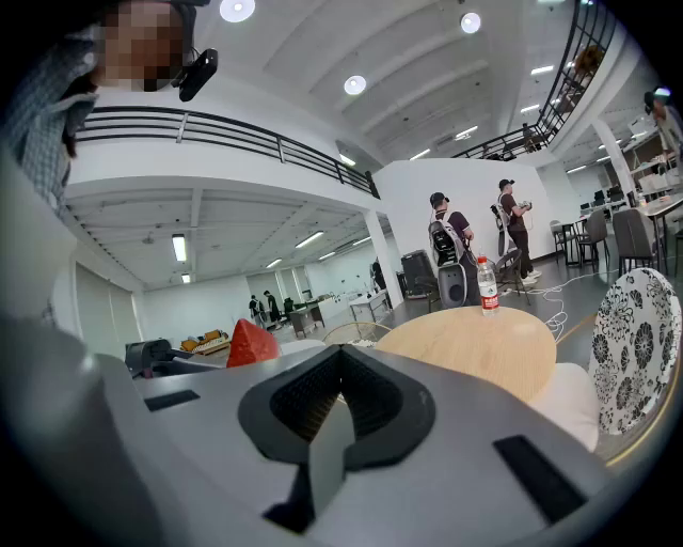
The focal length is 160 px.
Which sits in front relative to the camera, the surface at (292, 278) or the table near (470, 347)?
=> the table near (470, 347)
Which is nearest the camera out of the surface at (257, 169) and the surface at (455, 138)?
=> the surface at (257, 169)
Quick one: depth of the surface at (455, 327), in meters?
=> 0.49 m
